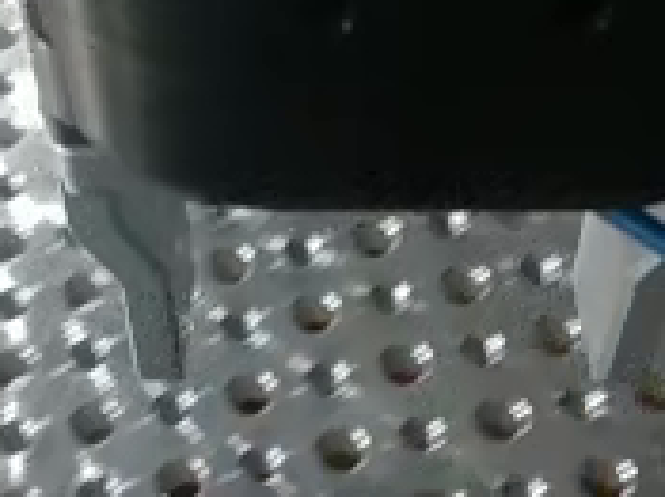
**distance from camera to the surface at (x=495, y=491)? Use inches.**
7.7 inches

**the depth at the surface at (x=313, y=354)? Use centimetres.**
21.2 centimetres

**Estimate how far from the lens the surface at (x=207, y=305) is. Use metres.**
0.219 metres

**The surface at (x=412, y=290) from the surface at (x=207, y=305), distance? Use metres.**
0.039 metres

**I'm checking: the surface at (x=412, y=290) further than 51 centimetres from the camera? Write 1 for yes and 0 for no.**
0

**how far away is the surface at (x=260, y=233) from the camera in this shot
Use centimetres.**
22.7 centimetres

